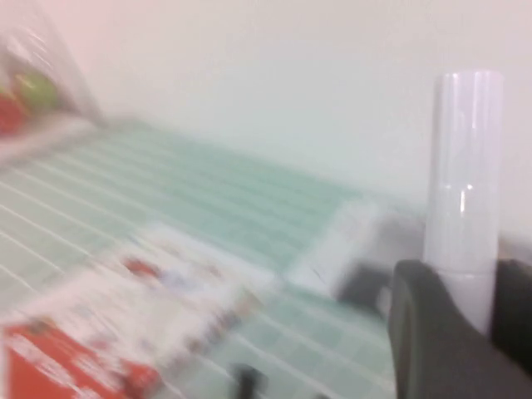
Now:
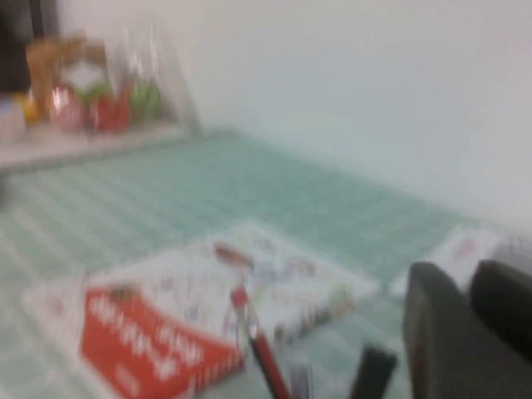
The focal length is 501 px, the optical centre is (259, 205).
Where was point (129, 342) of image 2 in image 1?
[51, 378]
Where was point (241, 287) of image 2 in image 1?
[152, 300]
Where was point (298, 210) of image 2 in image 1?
[203, 208]
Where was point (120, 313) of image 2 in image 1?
[38, 348]
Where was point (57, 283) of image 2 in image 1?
out of view
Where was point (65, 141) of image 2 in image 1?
out of view
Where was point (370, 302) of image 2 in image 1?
[270, 297]
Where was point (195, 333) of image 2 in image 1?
[112, 357]
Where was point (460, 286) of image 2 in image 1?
on the gripper
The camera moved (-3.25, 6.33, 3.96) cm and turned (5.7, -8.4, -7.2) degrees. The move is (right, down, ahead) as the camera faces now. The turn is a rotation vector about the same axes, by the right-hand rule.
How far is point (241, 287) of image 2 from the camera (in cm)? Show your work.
Same point in image 1: (152, 300)
Lens distortion: small
Without the rotation = (152, 300) rotated by (-5.7, 8.4, 7.2) degrees = (211, 340)
Parallax in y = 340 - 287 = 53 px
Pixels from centre = 340 - 205 = 135 px
Depth = (focal length * move down - pixels from centre * move ahead) / parallax = (501 * 6.33 - 135 * 3.96) / 53 = (3171.33 - 534.6) / 53 = 2636.73 / 53 = 49.7 cm
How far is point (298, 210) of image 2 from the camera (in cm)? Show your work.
Same point in image 1: (203, 208)
Lens distortion: small
Without the rotation = (203, 208) rotated by (-5.7, 8.4, 7.2) degrees = (273, 255)
Parallax in y = 255 - 210 = 45 px
Pixels from centre = 255 - 205 = 50 px
Depth = (focal length * move down - pixels from centre * move ahead) / parallax = (501 * 6.33 - 50 * 3.96) / 45 = (3171.33 - 198) / 45 = 2973.33 / 45 = 66.1 cm
